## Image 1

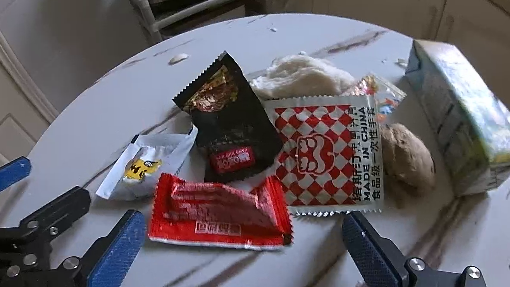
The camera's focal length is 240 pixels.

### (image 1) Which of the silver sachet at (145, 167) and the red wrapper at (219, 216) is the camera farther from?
the silver sachet

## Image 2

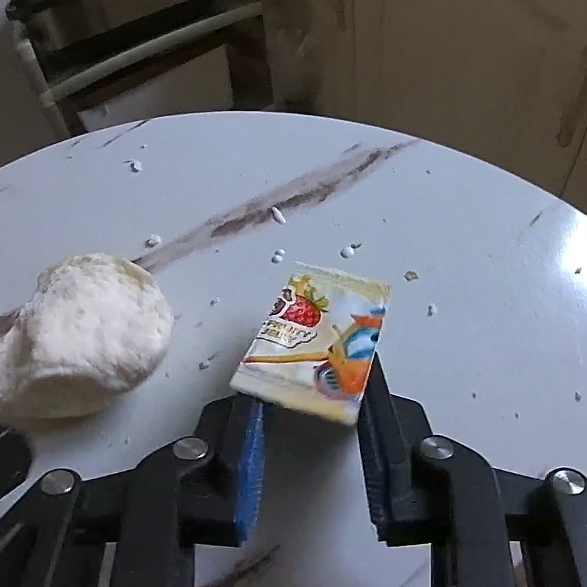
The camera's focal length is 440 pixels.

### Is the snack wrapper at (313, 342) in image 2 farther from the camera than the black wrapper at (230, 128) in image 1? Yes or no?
no

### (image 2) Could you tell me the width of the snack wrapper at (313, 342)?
2.9 centimeters

